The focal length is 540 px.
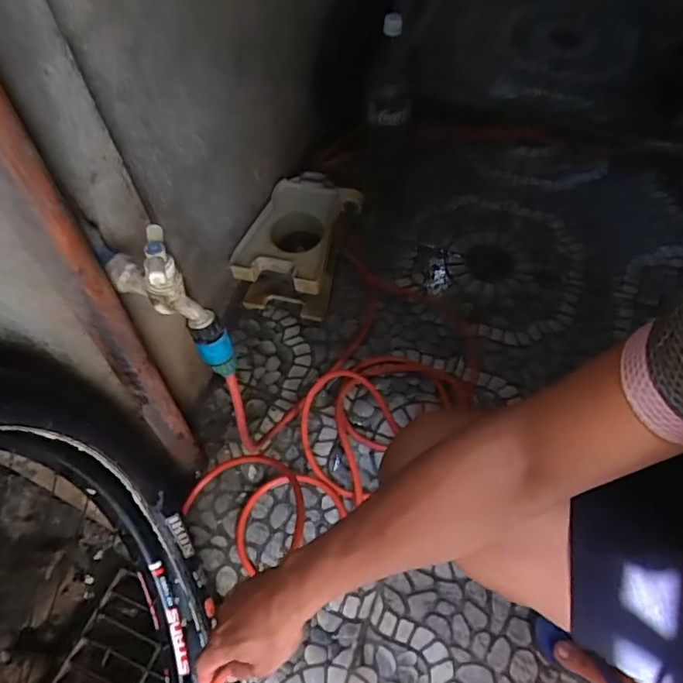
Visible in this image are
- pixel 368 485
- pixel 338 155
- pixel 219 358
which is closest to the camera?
pixel 219 358

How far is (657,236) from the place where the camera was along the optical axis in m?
1.06

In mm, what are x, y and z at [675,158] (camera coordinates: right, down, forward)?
(700, -384, 1132)

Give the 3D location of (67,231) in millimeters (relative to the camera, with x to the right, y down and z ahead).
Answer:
(-211, -85, 417)

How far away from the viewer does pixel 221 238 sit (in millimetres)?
903

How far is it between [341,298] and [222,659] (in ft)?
2.13

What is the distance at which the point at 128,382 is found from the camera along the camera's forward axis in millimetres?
589

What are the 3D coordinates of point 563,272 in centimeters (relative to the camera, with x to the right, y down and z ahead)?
(42.5, -13.3, 103.4)

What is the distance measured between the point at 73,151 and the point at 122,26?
194mm

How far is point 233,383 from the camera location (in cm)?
59.7

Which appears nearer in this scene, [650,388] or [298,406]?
[650,388]

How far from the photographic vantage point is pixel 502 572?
0.48m

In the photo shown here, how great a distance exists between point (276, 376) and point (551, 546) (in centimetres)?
56.8

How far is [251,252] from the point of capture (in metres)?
0.98

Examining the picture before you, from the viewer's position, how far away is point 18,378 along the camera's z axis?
1.523 ft

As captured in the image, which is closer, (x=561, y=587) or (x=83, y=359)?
(x=561, y=587)

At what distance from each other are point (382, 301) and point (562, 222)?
1.327 feet

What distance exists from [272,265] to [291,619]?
0.61 meters

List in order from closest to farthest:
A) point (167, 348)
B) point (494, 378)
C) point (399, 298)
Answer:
1. point (167, 348)
2. point (494, 378)
3. point (399, 298)

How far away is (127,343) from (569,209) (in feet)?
3.03

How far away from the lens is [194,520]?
801 mm

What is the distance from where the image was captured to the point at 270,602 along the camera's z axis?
482 mm

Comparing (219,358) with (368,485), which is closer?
(219,358)
